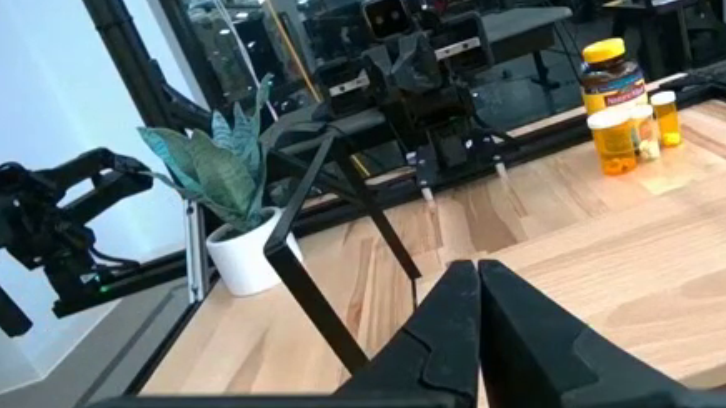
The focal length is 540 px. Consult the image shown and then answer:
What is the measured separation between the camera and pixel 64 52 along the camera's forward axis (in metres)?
2.924

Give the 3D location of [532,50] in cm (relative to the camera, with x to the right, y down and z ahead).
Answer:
(34.1, -30.9, 104.3)

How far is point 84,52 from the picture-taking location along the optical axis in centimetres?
305.2

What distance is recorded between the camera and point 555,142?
72.4 cm

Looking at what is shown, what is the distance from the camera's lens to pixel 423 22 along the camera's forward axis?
561mm

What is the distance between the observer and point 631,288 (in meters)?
0.317

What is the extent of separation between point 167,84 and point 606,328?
2.171 feet

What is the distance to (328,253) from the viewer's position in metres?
0.695

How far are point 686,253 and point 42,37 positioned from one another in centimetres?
318.0

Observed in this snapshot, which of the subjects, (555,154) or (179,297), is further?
(179,297)

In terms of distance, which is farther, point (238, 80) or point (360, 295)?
point (238, 80)

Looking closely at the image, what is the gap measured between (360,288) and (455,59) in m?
0.265

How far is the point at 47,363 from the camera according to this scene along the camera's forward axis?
2.258 metres

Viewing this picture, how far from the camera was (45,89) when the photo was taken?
278.0 cm

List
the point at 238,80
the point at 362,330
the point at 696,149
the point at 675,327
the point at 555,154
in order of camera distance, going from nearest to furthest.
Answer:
the point at 675,327, the point at 362,330, the point at 696,149, the point at 555,154, the point at 238,80

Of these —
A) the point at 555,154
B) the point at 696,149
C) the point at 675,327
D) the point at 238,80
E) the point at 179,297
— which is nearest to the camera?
the point at 675,327

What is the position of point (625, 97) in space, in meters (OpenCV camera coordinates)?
(0.272, -0.111, 0.527)

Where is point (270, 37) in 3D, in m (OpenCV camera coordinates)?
(-0.596, -1.101, 3.633)

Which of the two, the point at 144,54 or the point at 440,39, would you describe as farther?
the point at 144,54

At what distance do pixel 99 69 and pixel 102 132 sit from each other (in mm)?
372

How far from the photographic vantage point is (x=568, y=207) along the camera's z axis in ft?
1.809

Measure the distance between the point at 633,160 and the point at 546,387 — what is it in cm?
57.7

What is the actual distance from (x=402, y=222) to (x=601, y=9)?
2788mm
